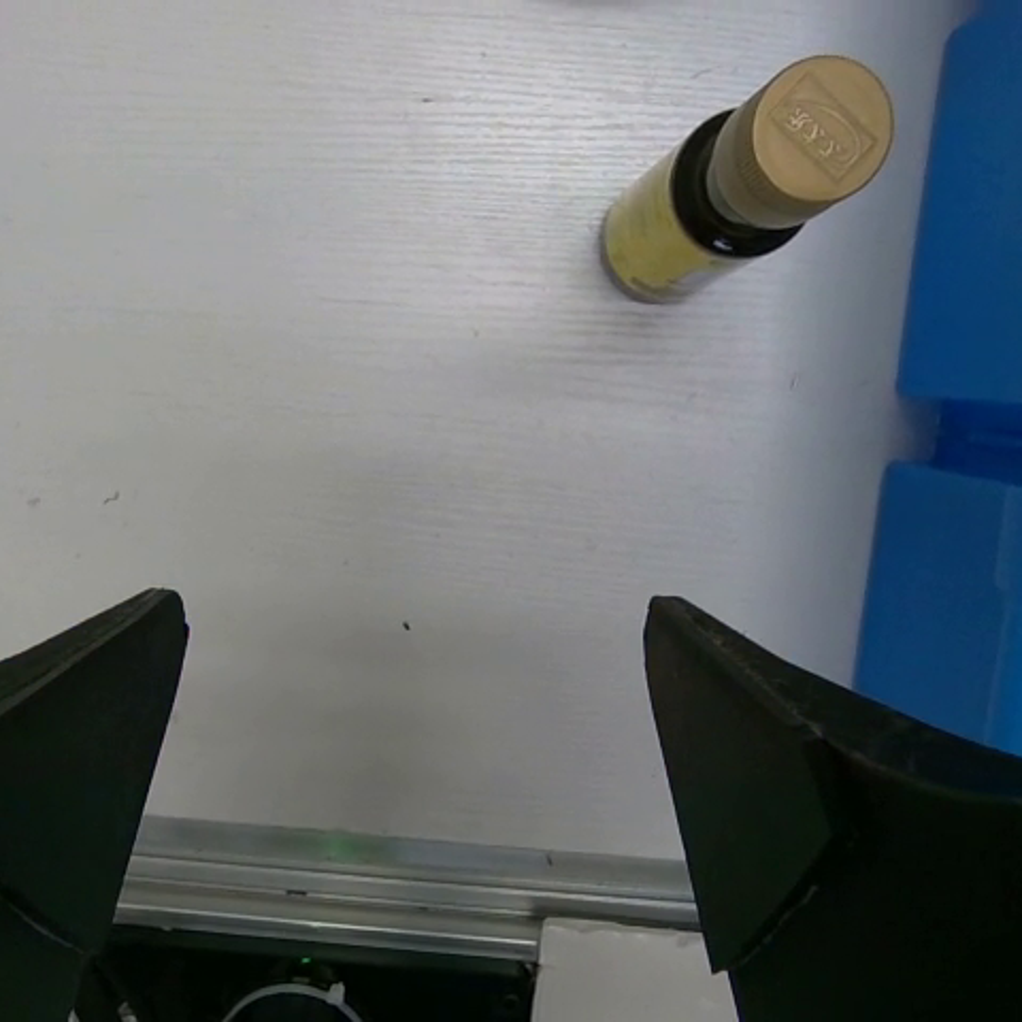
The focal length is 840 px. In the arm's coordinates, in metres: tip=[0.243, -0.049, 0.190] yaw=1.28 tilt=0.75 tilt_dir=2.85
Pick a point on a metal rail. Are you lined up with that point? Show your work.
Metal rail: at (328, 876)
Where the gripper would land if lowered vertically: (432, 499)
Offset right in the image ≈ -0.048 m
Offset up in the image ≈ -0.169 m
Image right, in the arm's axes = (cos(yaw), sin(yaw)) = (cos(1.28), sin(1.28)) = (0.287, 0.958)
Image up, in the arm's axes = (-sin(yaw), cos(yaw)) = (-0.958, 0.287)
Move = offset right × image right + offset up × image up = -0.048 × (0.287, 0.958) + (-0.169) × (-0.958, 0.287) = (0.148, -0.094) m
Goal = tip + move = (0.243, -0.049) + (0.148, -0.094) = (0.391, -0.143) m
Distance to move = √(0.148² + (-0.094)²) = 0.175 m
Lined up (within 0.02 m)? 0.175 ≥ 0.02, so no
